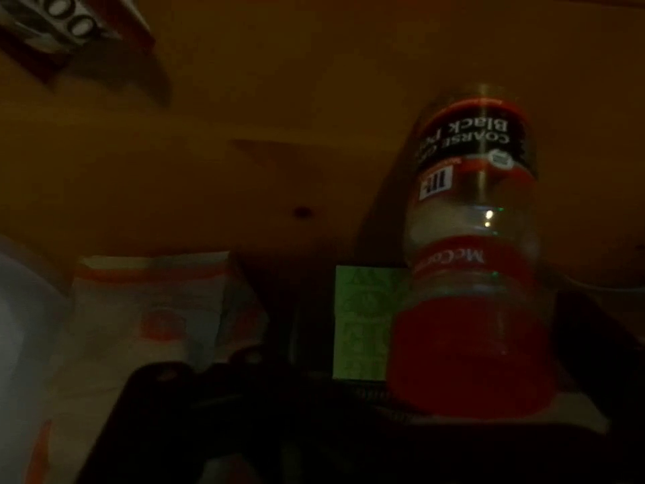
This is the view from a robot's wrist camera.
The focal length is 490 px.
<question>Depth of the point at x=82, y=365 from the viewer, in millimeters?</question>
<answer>The camera is 260 mm from the point at x=82, y=365.</answer>
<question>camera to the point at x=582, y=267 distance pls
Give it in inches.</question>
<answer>Roughly 12.4 in from the viewpoint.</answer>
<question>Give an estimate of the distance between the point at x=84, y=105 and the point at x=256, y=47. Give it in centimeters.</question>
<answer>Around 9.6 cm.</answer>
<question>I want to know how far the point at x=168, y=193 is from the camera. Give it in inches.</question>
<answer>About 11.4 in from the camera.</answer>
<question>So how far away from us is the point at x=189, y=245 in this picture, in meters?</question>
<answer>It's 0.319 m away.</answer>
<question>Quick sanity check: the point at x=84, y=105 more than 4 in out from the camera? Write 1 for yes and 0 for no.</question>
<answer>1</answer>
